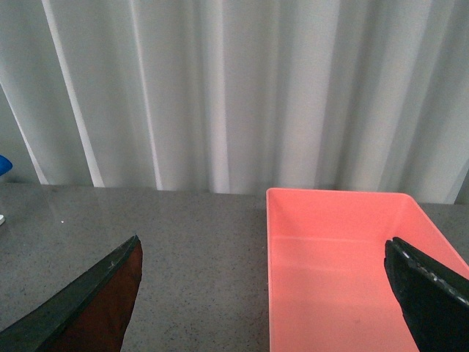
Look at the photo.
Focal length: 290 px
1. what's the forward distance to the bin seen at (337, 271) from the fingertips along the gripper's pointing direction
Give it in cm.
25.9
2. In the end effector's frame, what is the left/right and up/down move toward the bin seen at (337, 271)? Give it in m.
0.158 right / 0.297 down
